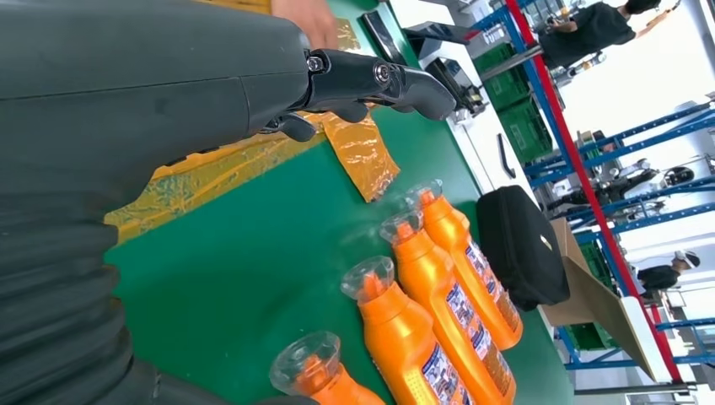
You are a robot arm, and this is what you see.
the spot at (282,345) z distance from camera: 29.4 cm
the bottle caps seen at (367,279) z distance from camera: 35.2 cm
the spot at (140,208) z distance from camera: 24.5 cm
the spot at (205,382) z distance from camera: 23.6 cm
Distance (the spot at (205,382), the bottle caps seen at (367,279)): 16.5 cm
